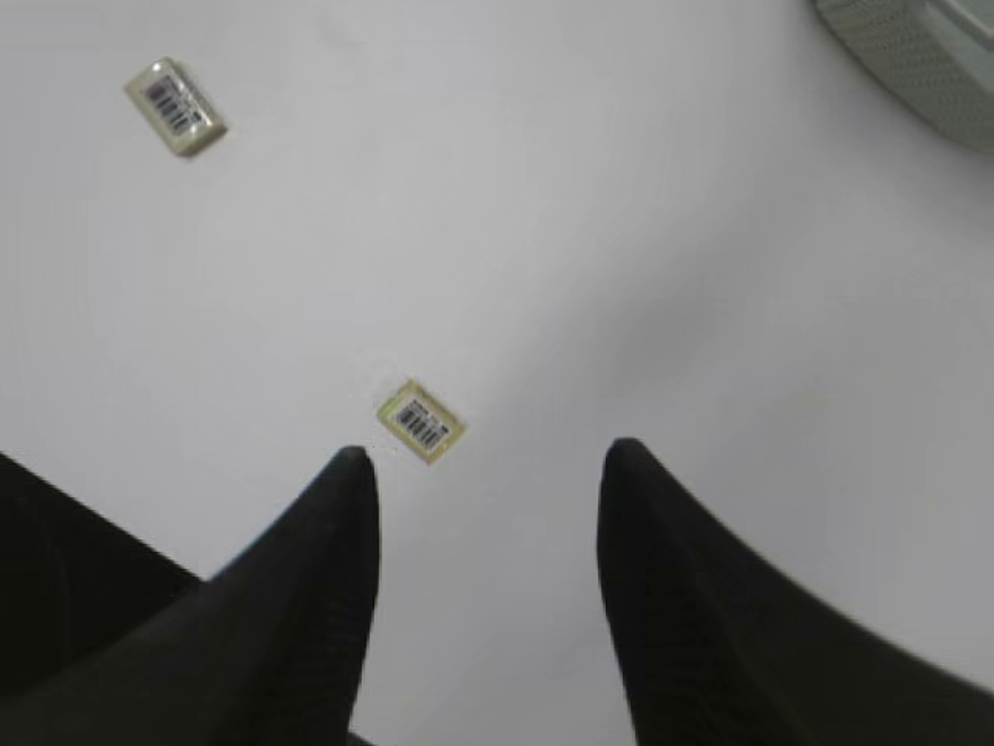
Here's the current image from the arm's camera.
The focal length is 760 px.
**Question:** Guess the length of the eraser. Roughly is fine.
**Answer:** approximately 0.03m

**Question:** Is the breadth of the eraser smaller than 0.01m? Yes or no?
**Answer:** no

